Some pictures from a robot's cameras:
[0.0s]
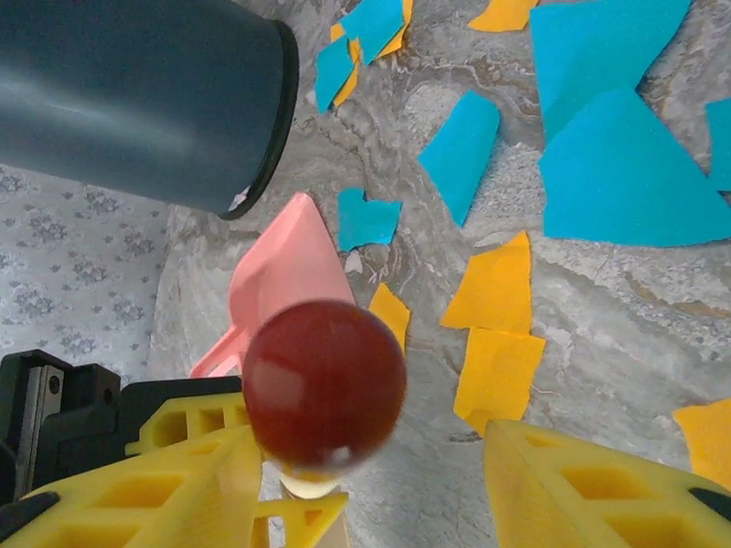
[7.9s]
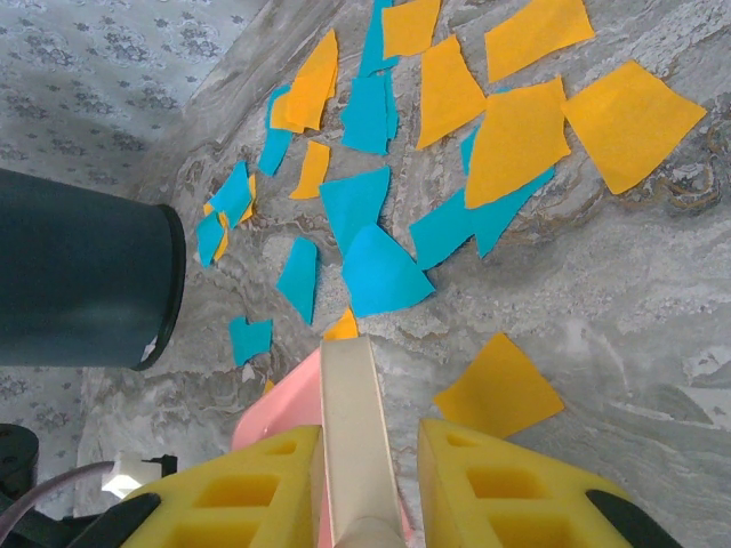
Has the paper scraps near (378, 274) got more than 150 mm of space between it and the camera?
Yes.
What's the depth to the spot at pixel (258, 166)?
Approximately 465 mm.
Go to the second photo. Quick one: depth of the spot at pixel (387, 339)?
Approximately 311 mm.
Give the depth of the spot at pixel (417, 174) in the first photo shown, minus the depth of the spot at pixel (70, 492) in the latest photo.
-421 mm.
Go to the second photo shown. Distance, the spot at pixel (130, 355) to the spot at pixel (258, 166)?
Approximately 294 mm.
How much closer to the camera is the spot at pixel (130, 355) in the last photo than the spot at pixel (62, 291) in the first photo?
134 mm.
